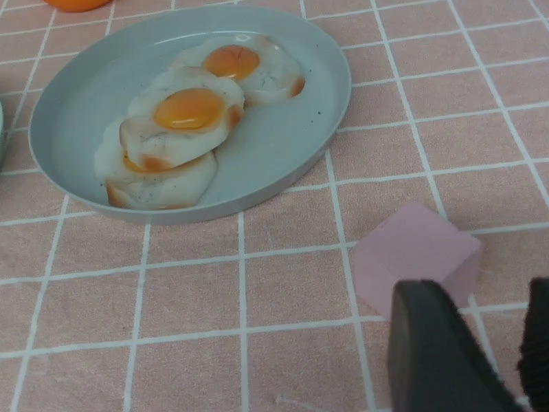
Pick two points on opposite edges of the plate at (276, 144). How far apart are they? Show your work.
Real size: about 18.4 cm
Opposite edges: (33, 157), (350, 73)
Size in pixels = sqrt((350 - 33)^2 + (157 - 73)^2) = 328 px
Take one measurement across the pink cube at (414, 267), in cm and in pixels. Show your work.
Real size: about 4.8 cm
Opposite edges: (365, 237), (466, 300)
Size in pixels = sqrt((466 - 365)^2 + (300 - 237)^2) = 119 px
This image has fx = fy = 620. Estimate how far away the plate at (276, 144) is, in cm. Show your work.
Depth = focal length * real size / size in pixels = 620 * 18.4 / 328 = 34.8 cm
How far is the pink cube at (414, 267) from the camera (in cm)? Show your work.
Depth = focal length * real size / size in pixels = 620 * 4.8 / 119 = 25.0 cm
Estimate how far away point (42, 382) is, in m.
0.265
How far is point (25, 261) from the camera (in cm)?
31.4
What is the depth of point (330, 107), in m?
0.351
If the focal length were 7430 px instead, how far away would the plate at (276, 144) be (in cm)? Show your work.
Depth = focal length * real size / size in pixels = 7430 * 18.4 / 328 = 416.8 cm
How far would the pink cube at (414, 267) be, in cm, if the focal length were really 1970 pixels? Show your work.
Depth = focal length * real size / size in pixels = 1970 * 4.8 / 119 = 79.5 cm
